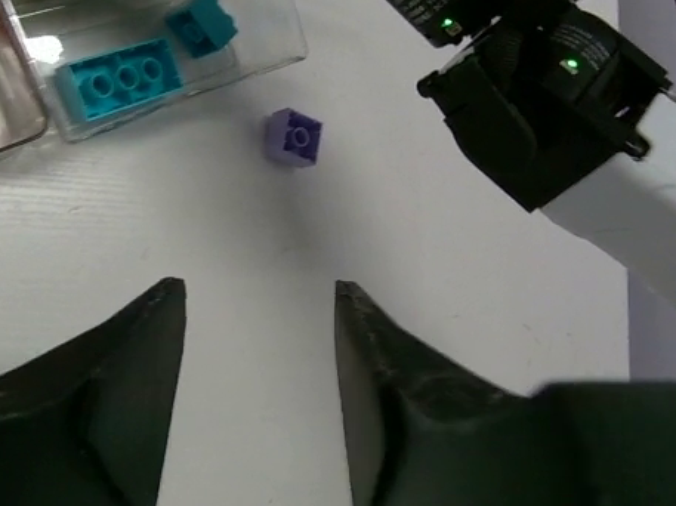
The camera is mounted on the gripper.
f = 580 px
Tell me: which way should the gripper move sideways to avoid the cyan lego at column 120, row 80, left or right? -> right
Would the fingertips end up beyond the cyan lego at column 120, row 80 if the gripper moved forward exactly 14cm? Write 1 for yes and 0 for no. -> 0
